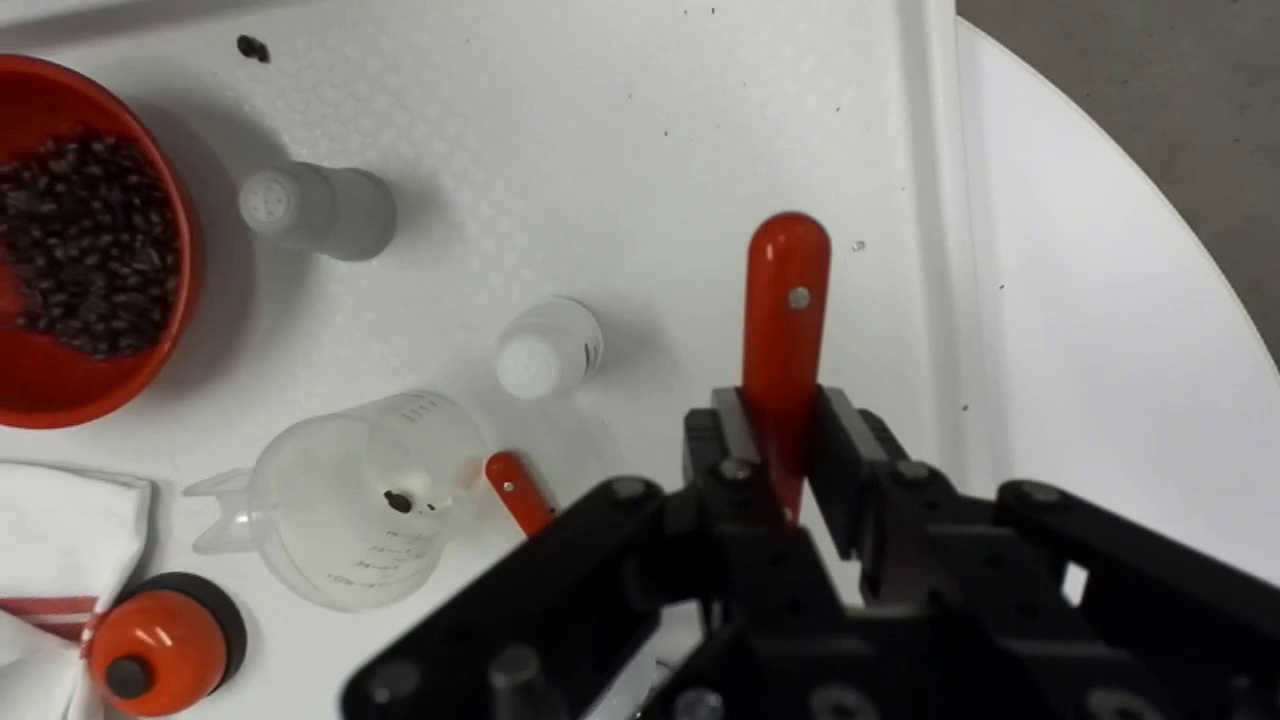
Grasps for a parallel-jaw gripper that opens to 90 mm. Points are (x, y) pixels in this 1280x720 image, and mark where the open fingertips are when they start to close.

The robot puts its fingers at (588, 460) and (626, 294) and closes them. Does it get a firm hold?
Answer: No

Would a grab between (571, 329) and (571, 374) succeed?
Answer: No

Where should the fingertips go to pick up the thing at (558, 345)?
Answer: [[508, 294], [597, 400]]

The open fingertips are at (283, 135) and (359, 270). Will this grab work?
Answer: Yes

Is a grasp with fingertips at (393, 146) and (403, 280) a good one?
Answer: No

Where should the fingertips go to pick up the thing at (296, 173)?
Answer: [[321, 141], [322, 275]]

